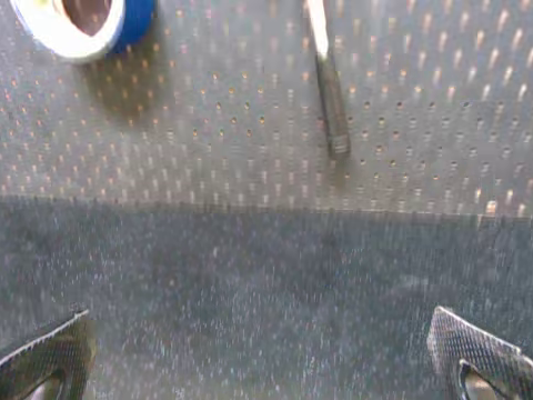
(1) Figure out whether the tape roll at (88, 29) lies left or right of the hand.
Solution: left
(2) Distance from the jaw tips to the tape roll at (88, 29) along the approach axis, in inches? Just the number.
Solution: 11
